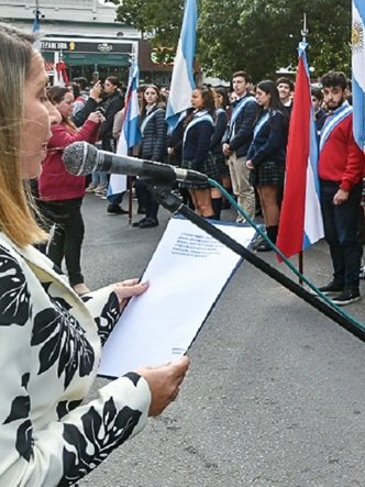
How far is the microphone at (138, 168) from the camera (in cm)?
187.8
